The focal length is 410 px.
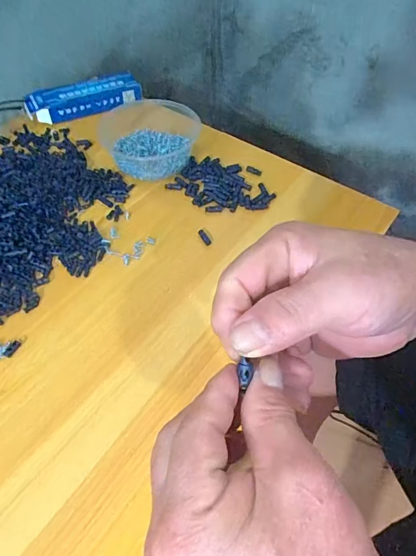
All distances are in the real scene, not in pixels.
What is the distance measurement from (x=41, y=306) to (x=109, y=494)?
0.211m

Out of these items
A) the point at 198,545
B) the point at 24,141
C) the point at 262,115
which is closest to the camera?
the point at 198,545

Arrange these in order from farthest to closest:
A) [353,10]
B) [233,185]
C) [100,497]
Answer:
[353,10]
[233,185]
[100,497]

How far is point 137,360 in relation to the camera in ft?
1.353

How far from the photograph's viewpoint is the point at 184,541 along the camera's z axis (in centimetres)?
13.8

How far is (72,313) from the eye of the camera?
0.447 meters

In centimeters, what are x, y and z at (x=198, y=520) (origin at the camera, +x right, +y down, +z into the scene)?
(-0.3, 8.3, 14.0)

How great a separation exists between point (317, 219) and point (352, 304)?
42.1 cm

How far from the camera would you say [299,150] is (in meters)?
0.984

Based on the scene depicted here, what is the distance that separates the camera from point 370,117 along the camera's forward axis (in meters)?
0.850

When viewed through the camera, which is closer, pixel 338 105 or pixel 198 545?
pixel 198 545

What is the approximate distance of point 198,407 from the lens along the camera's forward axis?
172 millimetres

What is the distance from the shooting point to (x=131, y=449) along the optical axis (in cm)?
36.2

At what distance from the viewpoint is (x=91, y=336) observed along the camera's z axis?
430 mm

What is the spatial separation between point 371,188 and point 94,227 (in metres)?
0.712

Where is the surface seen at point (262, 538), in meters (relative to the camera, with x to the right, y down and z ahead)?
(0.019, 0.088, 0.138)

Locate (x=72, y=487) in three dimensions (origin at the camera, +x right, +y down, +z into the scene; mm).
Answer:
(-114, 177, 343)

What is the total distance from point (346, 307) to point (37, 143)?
22.68 inches

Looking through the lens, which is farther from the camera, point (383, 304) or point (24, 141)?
point (24, 141)

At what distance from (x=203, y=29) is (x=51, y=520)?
36.25 inches

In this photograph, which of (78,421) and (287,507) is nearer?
(287,507)

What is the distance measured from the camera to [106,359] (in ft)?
1.360

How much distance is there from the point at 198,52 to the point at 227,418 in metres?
0.931
